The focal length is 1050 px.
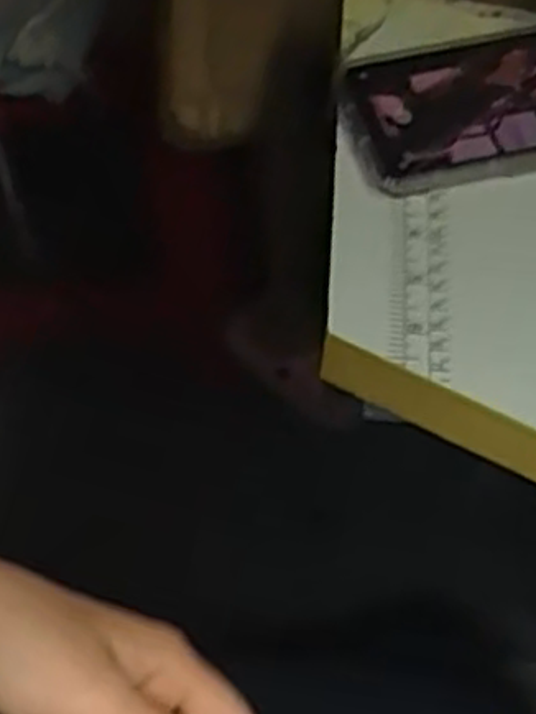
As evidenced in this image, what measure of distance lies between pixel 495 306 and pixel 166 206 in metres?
0.477

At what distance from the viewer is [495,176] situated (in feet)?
1.623

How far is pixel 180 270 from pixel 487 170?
58.0cm

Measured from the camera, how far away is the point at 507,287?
0.553 metres

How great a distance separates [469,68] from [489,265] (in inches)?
3.82

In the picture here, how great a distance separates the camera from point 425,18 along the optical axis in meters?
0.560

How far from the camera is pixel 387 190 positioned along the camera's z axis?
1.599ft

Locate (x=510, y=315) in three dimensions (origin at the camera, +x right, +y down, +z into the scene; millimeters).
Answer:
(131, -22, 567)

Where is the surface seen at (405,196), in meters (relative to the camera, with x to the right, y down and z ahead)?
(0.063, -0.073, 0.489)

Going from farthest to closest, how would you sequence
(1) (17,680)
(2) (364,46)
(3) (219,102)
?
(3) (219,102), (2) (364,46), (1) (17,680)

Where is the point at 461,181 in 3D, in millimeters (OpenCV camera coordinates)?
(89, -80, 491)

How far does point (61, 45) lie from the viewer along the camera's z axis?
88.8cm

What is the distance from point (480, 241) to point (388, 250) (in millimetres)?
48

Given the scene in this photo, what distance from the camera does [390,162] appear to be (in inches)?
19.45

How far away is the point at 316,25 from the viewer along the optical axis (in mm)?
673

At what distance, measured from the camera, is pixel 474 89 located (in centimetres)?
51.5

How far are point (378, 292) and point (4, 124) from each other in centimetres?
51.7

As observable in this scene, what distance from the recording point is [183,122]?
0.652 metres

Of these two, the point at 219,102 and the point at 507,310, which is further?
the point at 219,102

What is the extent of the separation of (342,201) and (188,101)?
18.7 centimetres

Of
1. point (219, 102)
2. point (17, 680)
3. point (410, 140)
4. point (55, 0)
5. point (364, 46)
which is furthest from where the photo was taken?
point (55, 0)

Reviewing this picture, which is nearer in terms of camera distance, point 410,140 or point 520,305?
point 410,140

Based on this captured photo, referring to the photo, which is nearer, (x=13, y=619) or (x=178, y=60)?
(x=13, y=619)
